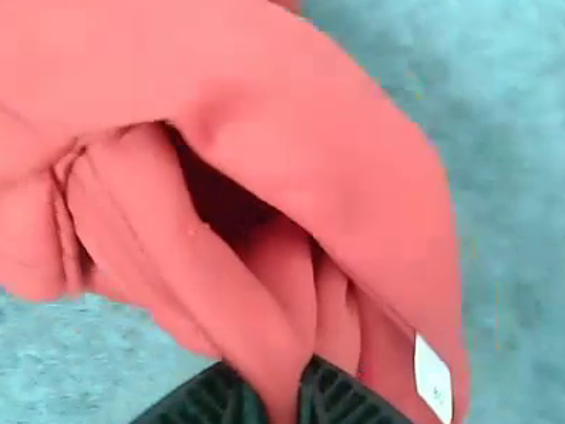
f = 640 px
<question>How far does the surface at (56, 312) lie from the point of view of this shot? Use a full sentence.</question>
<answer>The camera is separated from the surface at (56, 312) by 24.8 cm.</answer>
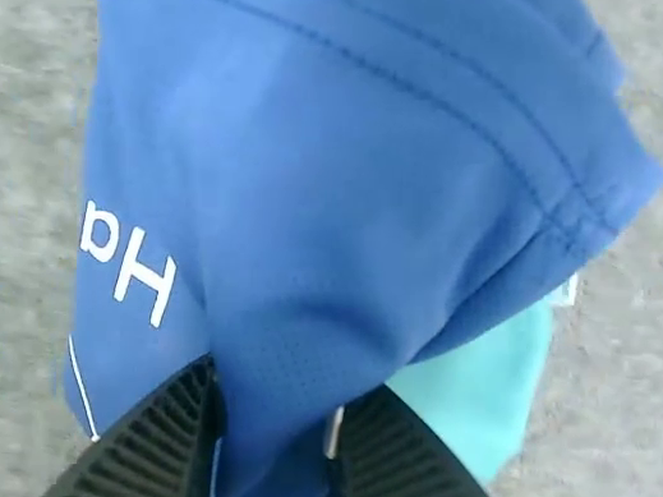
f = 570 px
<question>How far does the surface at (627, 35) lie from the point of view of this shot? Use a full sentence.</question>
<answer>The camera is separated from the surface at (627, 35) by 29.1 cm.</answer>
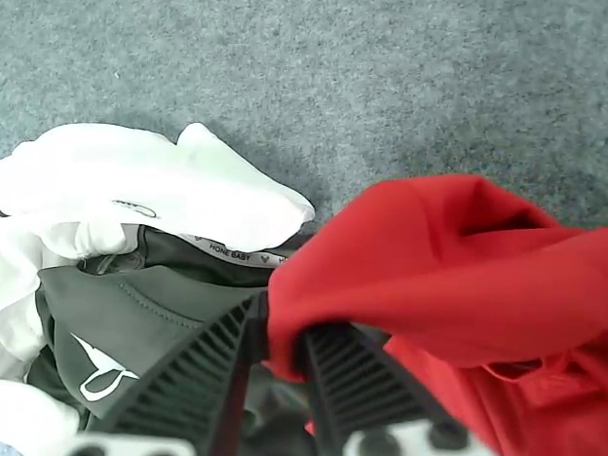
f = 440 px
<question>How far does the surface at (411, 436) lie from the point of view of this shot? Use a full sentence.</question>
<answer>The camera is separated from the surface at (411, 436) by 7.5 cm.</answer>
